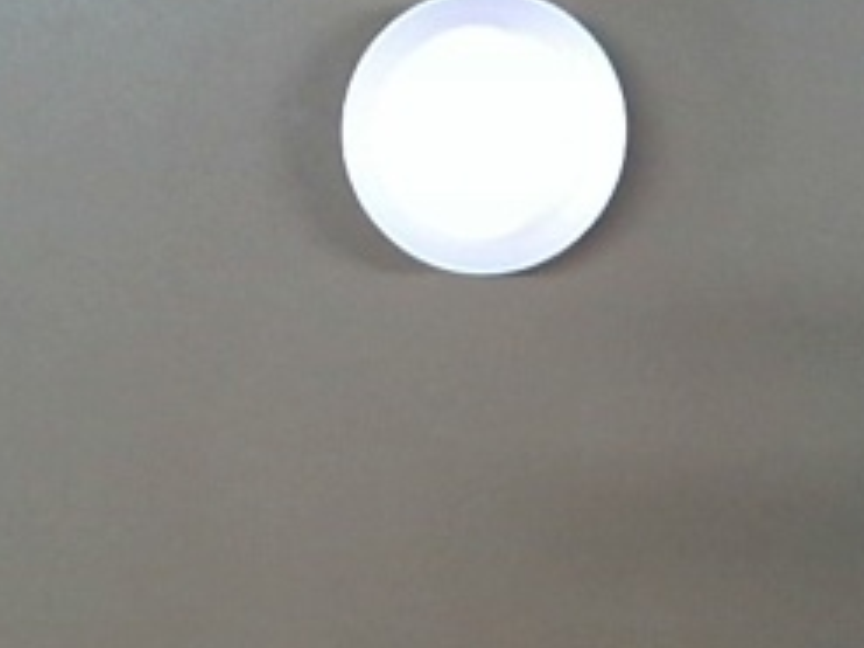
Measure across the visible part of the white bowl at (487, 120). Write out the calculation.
Real size: about 12.2 cm
Edge pixels: (344, 133), (624, 133)
Size in the image = 624 - 344 = 280 px
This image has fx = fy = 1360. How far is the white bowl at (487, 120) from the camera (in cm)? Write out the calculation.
Distance = focal length * real size / size in the image = 1360 * 12.2 / 280 = 59.3 cm
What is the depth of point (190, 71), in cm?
61.0
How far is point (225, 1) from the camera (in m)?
0.605
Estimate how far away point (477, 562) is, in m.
0.647
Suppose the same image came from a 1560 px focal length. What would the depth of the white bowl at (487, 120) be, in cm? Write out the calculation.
Distance = focal length * real size / size in the image = 1560 * 12.2 / 280 = 68.0 cm
